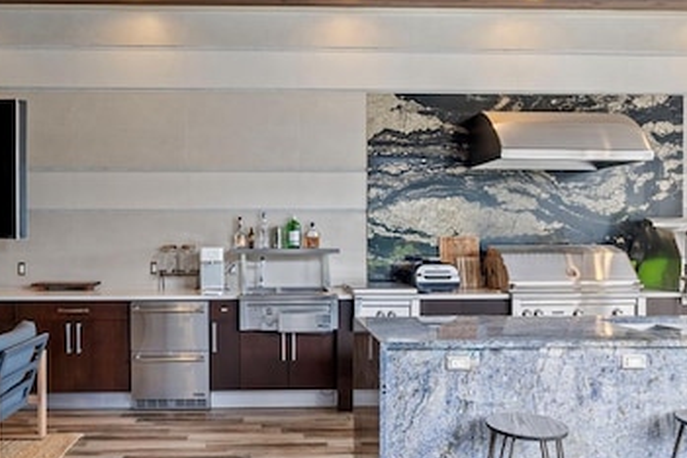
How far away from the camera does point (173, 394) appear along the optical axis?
4.58m

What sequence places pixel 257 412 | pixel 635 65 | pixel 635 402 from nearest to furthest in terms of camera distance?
pixel 635 402 → pixel 257 412 → pixel 635 65

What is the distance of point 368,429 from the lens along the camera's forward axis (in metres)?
2.96

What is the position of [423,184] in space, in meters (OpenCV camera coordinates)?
(0.68, -0.38, 5.43)

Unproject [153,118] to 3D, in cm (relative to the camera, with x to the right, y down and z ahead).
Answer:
(-162, -94, 507)

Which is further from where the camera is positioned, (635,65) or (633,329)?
(635,65)

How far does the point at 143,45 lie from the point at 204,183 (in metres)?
1.25

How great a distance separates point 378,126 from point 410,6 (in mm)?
1011

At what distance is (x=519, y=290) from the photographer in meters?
4.87

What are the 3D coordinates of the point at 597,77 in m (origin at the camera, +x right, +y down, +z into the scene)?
(2.17, -1.30, 5.56)

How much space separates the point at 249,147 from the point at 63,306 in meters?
1.98

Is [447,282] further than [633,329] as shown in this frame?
Yes

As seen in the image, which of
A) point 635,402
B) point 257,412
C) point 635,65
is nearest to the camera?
point 635,402

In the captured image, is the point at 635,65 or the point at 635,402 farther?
the point at 635,65

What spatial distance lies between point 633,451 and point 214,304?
2930 millimetres

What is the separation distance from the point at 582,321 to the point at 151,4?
4.03 meters

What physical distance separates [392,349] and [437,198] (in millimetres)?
2896

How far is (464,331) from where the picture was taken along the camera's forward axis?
9.77 ft

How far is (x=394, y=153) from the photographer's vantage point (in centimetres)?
538

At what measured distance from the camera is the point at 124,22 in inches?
197

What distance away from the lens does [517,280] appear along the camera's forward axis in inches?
197

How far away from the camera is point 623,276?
17.2 feet

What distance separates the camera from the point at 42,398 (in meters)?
3.88
